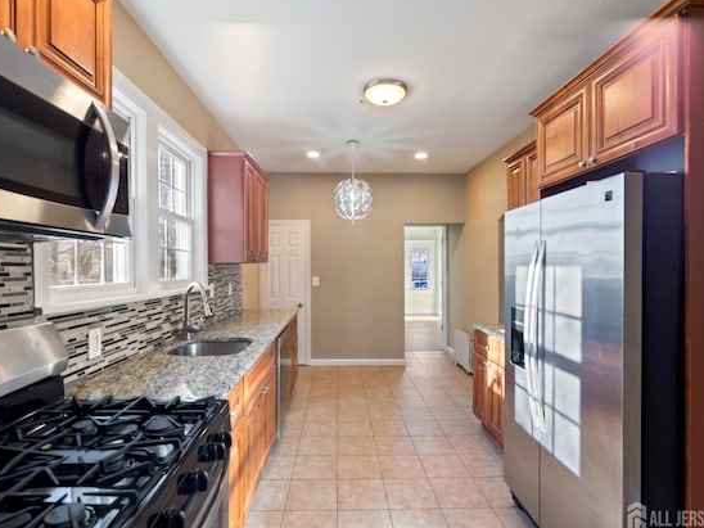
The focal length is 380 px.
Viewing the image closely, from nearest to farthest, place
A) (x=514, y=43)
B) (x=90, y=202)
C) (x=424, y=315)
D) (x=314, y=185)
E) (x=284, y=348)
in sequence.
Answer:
(x=90, y=202) → (x=514, y=43) → (x=284, y=348) → (x=314, y=185) → (x=424, y=315)

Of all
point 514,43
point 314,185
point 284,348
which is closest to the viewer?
point 514,43

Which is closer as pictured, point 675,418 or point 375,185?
point 675,418

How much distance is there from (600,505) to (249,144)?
158 inches

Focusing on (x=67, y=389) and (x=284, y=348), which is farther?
(x=284, y=348)

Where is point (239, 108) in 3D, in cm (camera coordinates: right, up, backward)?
(-93, 129, -319)

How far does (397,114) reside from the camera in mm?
3326

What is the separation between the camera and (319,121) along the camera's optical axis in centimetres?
346

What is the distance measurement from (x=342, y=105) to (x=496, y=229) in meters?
2.26

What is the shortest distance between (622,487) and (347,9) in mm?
2408

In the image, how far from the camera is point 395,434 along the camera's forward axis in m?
3.15

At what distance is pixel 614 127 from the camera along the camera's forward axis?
5.88 ft

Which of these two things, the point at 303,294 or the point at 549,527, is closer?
the point at 549,527

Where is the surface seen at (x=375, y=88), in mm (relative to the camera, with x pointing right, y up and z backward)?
(168, 1251, -2736)

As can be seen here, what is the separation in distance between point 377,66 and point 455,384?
11.6ft

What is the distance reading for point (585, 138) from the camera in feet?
6.58

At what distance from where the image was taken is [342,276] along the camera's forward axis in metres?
5.44

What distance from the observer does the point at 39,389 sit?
4.03 feet

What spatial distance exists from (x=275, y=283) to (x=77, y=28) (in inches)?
172

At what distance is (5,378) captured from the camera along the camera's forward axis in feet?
3.63

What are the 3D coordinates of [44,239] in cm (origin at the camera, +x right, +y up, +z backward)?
(-106, 8, -131)

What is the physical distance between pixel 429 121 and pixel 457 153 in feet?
3.71

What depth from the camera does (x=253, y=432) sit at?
2.09m
